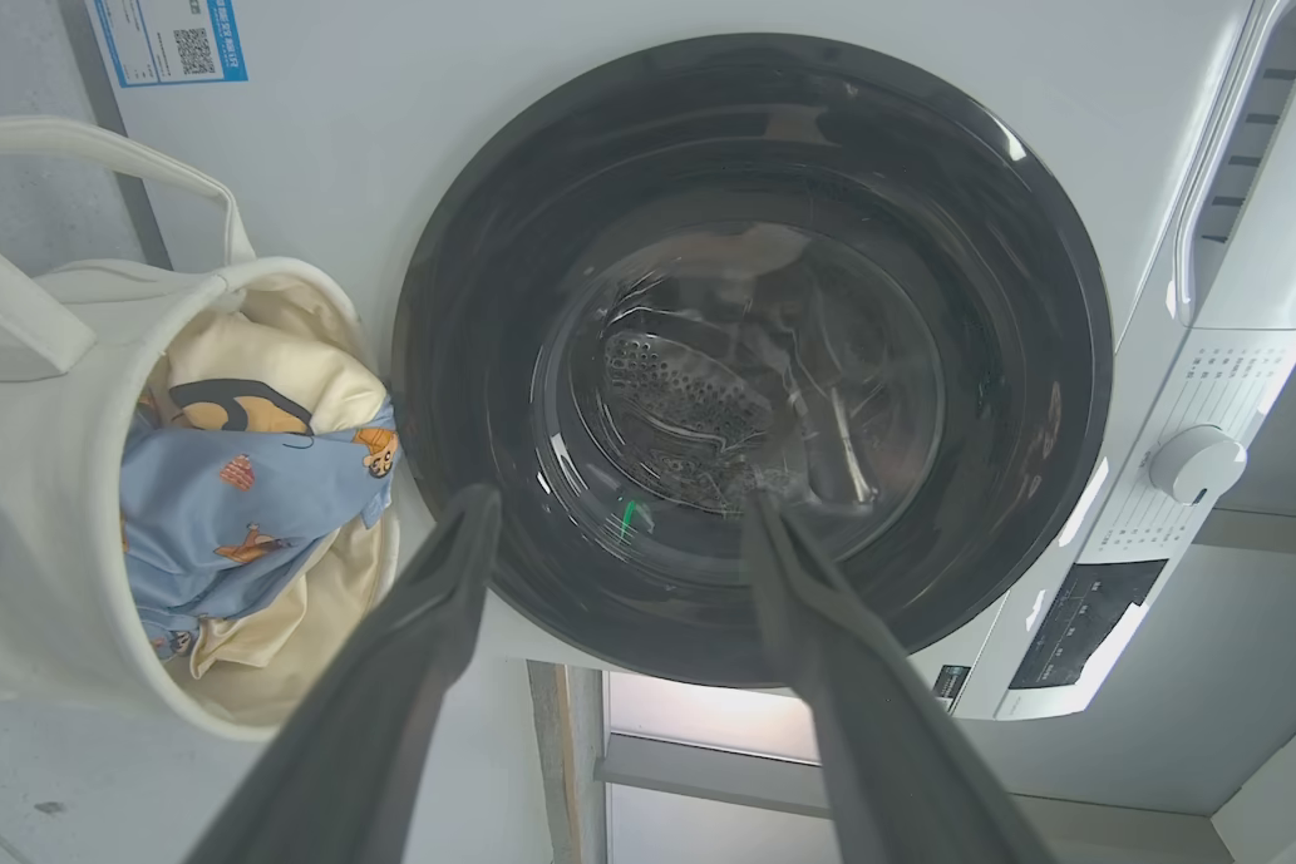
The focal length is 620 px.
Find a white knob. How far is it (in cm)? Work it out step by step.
Position in the image: (1196, 465)
Edges: (1172, 498), (1221, 430)
Apparent span = √((1221 − 1172)² + (498 − 430)²) = 84 px
Actual span ≈ 5.7 cm
Distance = focal length × actual span ÷ apparent span = 620 × 5.7 ÷ 84 = 42.1 cm
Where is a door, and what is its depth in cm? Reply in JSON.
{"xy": [466, 314], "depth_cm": 43.1}
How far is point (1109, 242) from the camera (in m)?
0.356
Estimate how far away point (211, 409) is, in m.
0.384
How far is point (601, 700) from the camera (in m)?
2.083
